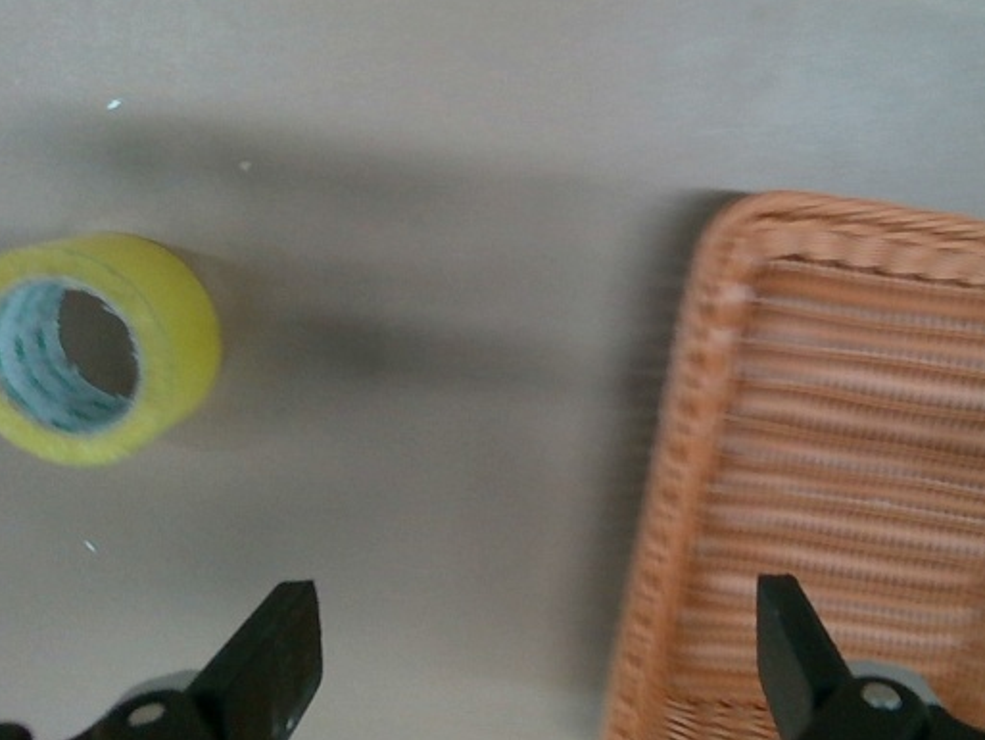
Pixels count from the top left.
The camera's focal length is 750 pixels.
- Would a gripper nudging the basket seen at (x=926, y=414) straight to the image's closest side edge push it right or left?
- Right.
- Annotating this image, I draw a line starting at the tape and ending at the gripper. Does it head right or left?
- Right.
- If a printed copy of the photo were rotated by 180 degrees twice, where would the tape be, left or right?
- Left.
